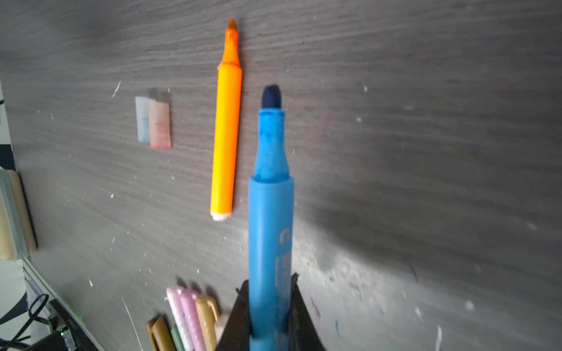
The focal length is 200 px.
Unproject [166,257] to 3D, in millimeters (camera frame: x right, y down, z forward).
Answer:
(-106, 77, 201)

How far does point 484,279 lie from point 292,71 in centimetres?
13.3

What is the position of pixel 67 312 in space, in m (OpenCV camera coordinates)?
(-0.393, 0.246, 0.380)

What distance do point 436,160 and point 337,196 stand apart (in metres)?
0.048

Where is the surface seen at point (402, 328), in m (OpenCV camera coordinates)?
(0.072, 0.077, 0.107)

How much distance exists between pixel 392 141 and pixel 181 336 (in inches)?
9.14

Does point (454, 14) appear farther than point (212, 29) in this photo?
No

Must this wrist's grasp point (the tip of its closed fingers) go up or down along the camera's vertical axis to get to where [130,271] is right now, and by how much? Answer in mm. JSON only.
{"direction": "down", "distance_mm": 57}

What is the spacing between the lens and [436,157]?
0.090 meters

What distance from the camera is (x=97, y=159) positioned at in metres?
0.242

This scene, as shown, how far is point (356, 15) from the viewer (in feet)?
0.318

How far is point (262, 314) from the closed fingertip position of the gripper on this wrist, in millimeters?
30

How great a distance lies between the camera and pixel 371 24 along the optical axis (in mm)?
95

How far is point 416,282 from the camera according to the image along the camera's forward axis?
0.101m

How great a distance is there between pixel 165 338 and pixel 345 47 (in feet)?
0.952

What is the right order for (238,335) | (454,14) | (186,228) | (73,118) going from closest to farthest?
(238,335) → (454,14) → (186,228) → (73,118)

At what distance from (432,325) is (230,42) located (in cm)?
18.3

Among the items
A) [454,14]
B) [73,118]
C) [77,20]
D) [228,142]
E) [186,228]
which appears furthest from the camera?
[73,118]

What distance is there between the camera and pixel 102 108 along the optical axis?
219 millimetres

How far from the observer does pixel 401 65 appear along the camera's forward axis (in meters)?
0.092

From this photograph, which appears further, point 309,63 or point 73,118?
point 73,118

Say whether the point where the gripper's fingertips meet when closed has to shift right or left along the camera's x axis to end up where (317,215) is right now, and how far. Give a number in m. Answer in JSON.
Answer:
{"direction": "right", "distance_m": 0.030}

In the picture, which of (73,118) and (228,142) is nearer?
(228,142)

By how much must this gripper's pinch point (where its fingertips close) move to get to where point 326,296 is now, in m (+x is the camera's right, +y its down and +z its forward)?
(0.037, 0.020, 0.031)

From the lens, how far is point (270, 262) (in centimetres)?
6.0

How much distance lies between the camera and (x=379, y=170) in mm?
102
